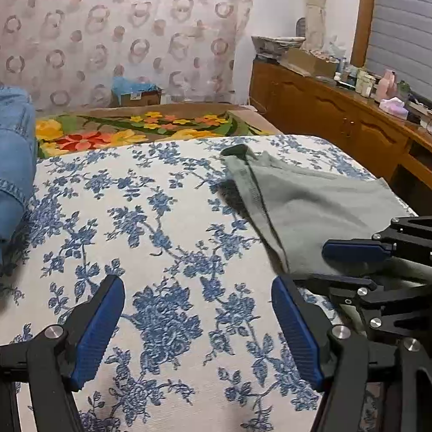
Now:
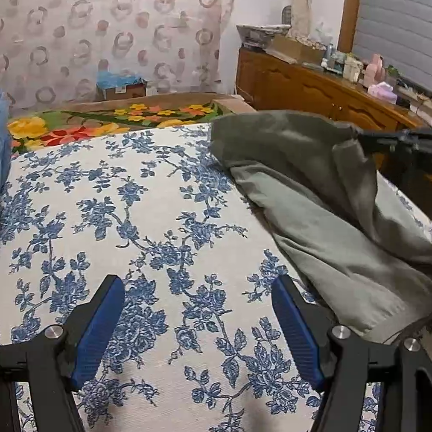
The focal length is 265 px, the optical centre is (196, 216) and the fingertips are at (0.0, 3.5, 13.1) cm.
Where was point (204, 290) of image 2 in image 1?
[234, 297]
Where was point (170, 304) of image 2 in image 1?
[204, 310]
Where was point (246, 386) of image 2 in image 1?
[274, 386]
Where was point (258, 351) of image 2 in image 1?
[284, 354]
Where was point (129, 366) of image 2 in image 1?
[166, 368]
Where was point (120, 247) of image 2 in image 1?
[154, 255]
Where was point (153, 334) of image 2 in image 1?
[188, 338]
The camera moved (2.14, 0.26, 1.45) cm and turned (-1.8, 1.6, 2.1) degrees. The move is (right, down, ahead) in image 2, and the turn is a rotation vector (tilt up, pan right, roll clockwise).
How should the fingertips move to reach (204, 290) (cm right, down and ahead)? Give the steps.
Match in image 1: (234, 297)
Lens distortion: too large to triangulate
Depth ≈ 19.0 cm
Right of the camera = (x − centre x) × depth / focal length = (204 − 196) × 19.0 / 265 = 0.6 cm
Down from the camera = (y − centre y) × depth / focal length = (290 − 216) × 19.0 / 265 = 5.3 cm
From the fingertips = (right, down, depth) − fingertips = (0.6, 5.3, 19.0) − (0.0, 3.5, 13.1) = (0.6, 1.8, 5.9) cm
Is that point where the fingertips would close? no
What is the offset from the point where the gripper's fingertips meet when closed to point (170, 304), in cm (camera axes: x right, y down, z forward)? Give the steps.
Match in image 1: (204, 310)
Lens distortion: small
Without the rotation = (204, 310) rotated by (1.8, -1.6, -2.1) degrees = (200, 300)
Parallax in x = 200 − 170 = 30 px
Pixels from centre = 200 − 196 = 4 px
Depth = (focal length × move right − pixels from centre × move ahead) / parallax = (265 × 2.14 − 4 × 1.45) / 30 = (567.1 − 5.8) / 30 = 561.3 / 30 = 18.7 cm
Right of the camera ≈ -1.9 cm
Down from the camera ≈ 6.5 cm
From the fingertips = (right, down, depth) − fingertips = (-1.9, 6.5, 18.7) − (0.0, 3.5, 13.1) = (-1.9, 3.0, 5.6) cm
Is that point where the fingertips would close? no
